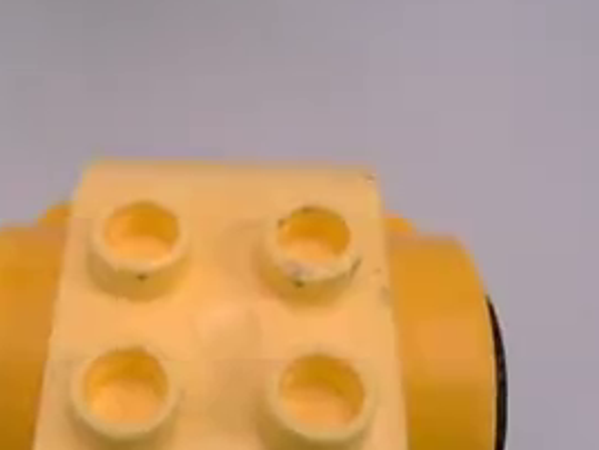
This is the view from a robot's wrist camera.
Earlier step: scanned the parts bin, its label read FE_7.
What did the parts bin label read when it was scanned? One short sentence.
The parts bin label read FE_7.
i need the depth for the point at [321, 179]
Its depth is about 93 mm.
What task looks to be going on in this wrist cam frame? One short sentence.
Possibly handling or inspecting a toy building block up close, but no clear action is visible.
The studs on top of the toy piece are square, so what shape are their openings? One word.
Round
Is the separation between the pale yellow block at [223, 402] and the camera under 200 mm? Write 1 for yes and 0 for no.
1
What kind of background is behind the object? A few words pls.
Plain, blurry grey surface
